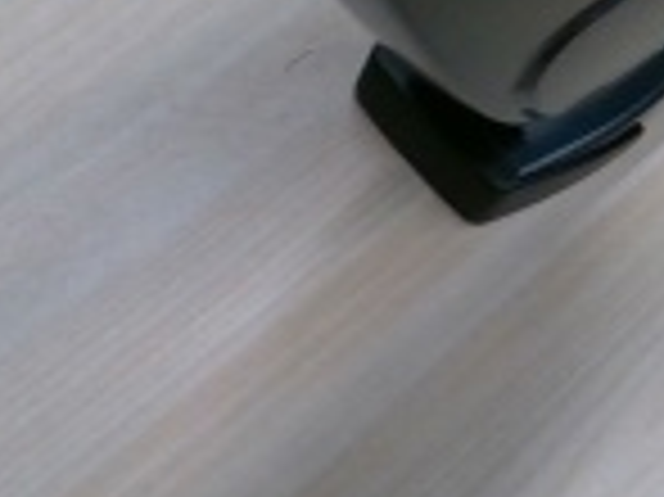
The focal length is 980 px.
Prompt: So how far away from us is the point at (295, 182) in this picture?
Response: 216 millimetres, roughly.

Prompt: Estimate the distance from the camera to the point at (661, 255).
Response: Approximately 225 millimetres.

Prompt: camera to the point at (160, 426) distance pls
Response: Maybe 186 millimetres.

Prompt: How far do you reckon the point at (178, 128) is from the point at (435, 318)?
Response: Looks like 69 millimetres.

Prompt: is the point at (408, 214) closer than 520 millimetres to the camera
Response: yes

